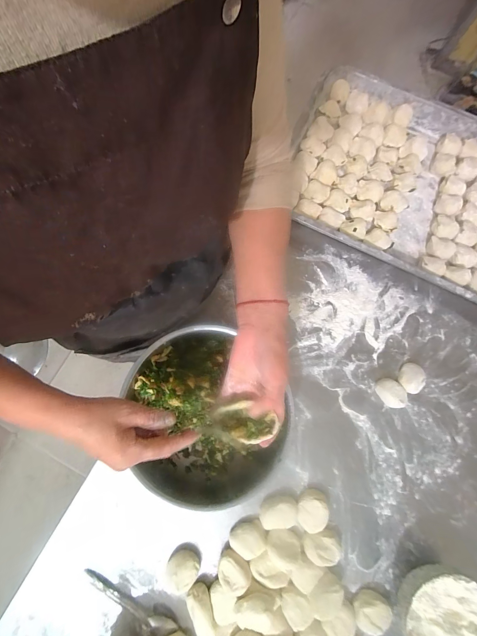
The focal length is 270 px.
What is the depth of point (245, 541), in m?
0.42
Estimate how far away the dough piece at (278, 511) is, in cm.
43.1
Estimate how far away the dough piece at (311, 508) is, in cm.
43.2
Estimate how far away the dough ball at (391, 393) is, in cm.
47.6
